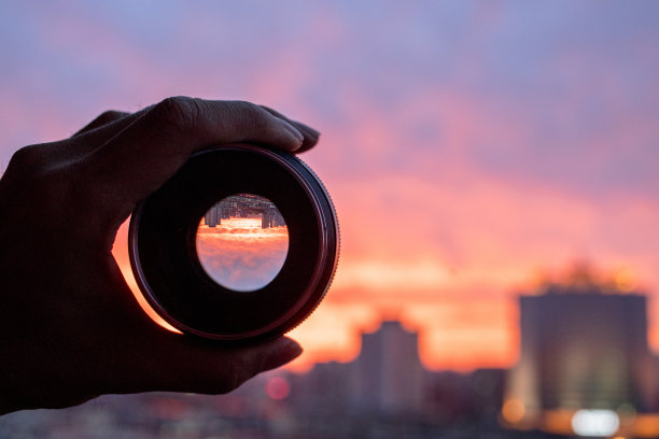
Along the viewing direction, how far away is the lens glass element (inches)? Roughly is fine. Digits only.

17

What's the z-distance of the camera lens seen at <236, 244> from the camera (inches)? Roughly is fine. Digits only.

17

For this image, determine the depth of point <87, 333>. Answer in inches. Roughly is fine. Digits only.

17

